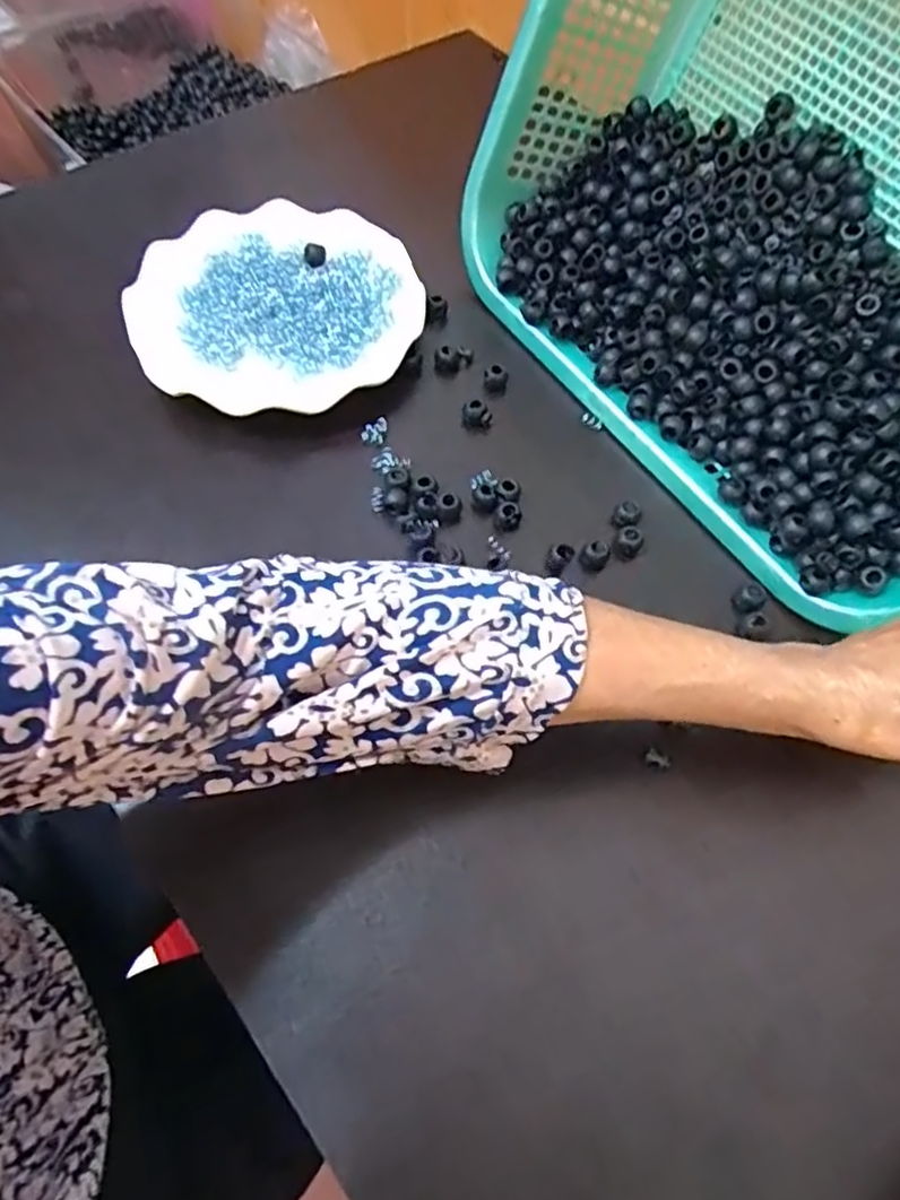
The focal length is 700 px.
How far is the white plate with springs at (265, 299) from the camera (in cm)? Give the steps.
Edges: (121, 306), (425, 306)
Physical size: about 20.3 cm
Apparent size = 425 - 121 = 304 px
Distance from the camera = focal length * physical size / apparent size = 700 * 20.3 / 304 = 46.7 cm
